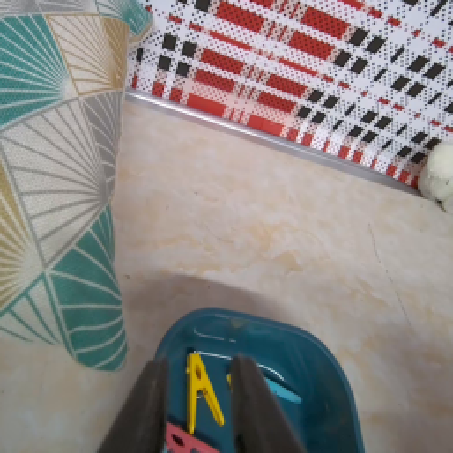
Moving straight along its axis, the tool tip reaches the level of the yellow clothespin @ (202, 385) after eleven centimetres.
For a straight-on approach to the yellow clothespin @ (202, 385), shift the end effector one centimetre to the right and seventeen centimetres down.
